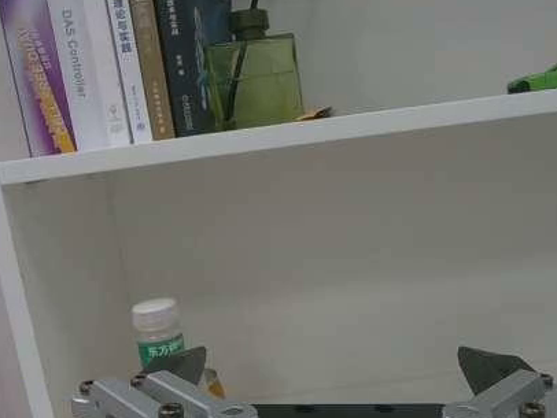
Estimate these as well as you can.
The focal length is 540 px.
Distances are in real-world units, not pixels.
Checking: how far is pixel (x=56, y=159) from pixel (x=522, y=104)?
0.372 m or so.

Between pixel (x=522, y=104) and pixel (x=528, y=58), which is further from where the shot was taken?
That's pixel (x=528, y=58).

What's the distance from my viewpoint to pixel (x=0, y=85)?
0.469 m from the camera.

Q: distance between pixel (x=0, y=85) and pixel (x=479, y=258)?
Somewhere around 0.560 m.

